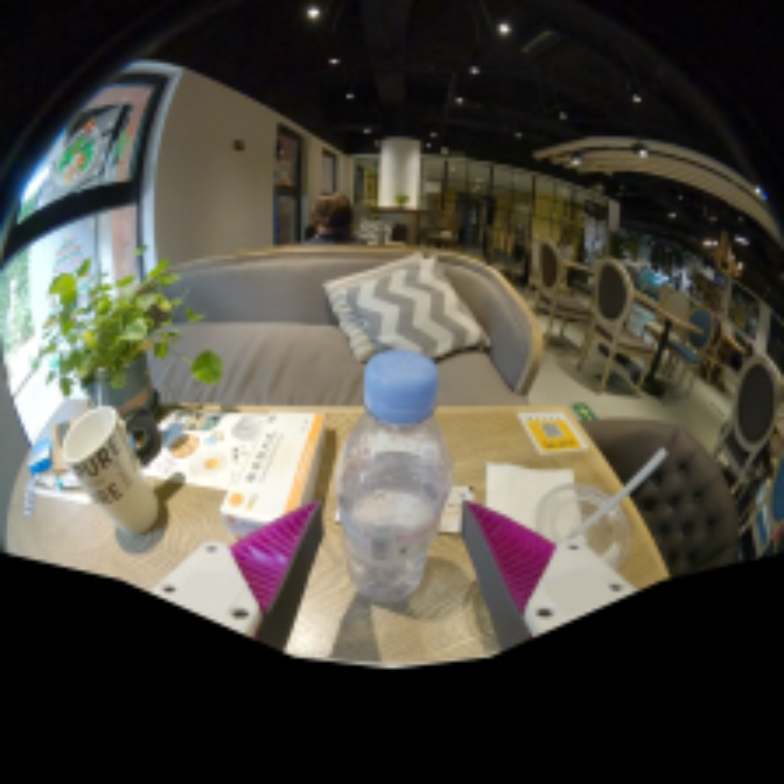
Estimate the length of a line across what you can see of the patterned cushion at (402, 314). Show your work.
True size ≈ 43.3 cm
Endpoints: (347, 333), (457, 297)
Size in pixels = √((457 - 347)² + (333 - 297)²) = 116 px
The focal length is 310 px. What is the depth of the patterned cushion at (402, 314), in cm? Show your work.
Distance from the camera = focal length · true size / size in pixels = 310 · 43.3 / 116 = 115.7 cm
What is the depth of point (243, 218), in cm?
218.7
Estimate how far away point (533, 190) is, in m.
4.621
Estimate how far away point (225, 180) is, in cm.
171.3
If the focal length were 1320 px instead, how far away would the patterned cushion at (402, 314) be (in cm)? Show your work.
Distance from the camera = focal length · true size / size in pixels = 1320 · 43.3 / 116 = 492.7 cm
